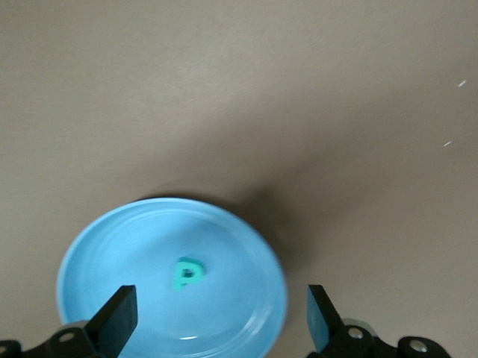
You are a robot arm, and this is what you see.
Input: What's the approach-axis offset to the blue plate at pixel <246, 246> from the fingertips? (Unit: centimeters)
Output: approximately 9.1 centimeters
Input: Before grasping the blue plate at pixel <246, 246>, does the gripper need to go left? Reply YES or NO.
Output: NO
